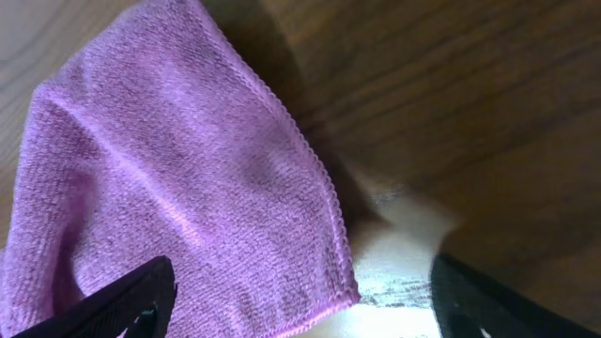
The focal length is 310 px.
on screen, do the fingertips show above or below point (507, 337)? above
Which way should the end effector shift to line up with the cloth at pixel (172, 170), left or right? left
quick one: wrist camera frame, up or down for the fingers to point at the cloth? up
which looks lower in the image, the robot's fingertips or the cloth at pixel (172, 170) the robot's fingertips
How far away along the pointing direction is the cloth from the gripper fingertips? approx. 4.0 cm
